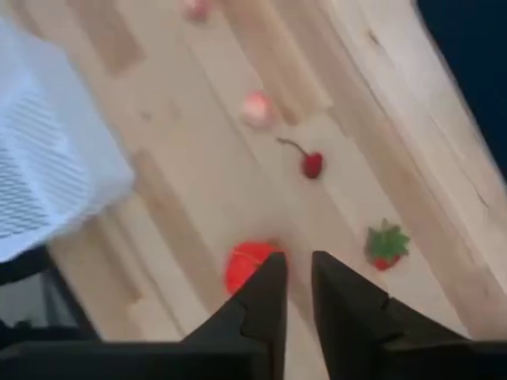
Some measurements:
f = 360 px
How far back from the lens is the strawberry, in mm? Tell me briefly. About 330 mm from the camera.
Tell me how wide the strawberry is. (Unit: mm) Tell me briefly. Roughly 42 mm.
